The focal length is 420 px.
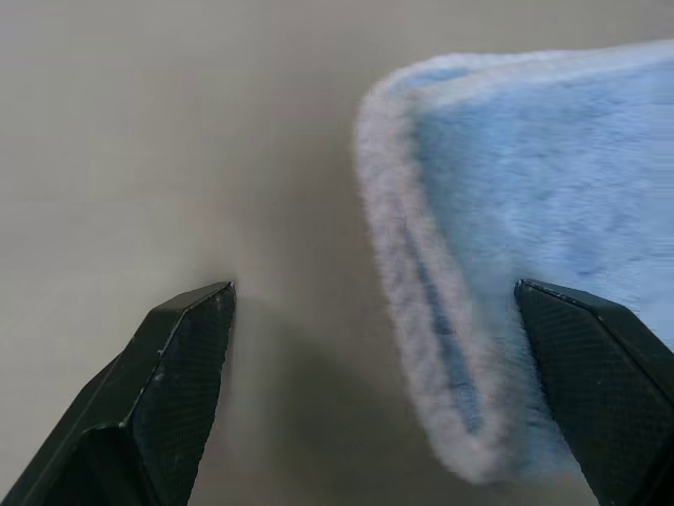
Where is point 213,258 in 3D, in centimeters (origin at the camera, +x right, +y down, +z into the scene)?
(-3.0, 0.1, 10.2)

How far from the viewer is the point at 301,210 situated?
10.5cm

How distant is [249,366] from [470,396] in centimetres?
4.9

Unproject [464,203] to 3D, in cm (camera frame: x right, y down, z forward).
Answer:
(3.1, -1.2, 9.9)

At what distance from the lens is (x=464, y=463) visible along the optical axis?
0.278 ft

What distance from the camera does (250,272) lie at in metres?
0.102

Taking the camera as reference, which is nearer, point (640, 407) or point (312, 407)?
point (640, 407)

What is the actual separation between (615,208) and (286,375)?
0.093 metres

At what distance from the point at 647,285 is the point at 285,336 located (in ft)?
0.300

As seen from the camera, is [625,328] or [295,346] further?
[295,346]

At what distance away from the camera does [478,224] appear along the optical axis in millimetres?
99

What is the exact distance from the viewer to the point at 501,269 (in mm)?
98

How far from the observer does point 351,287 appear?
100 mm

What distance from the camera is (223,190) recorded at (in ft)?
0.339

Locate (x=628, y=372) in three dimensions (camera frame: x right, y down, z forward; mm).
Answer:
(45, 18, 63)

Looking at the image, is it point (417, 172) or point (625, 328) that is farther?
point (417, 172)

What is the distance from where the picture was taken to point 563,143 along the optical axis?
0.350ft

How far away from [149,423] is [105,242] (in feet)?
0.183

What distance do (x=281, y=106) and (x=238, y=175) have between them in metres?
0.023

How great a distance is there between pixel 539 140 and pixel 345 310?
6.6 cm

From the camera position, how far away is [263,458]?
0.287 ft
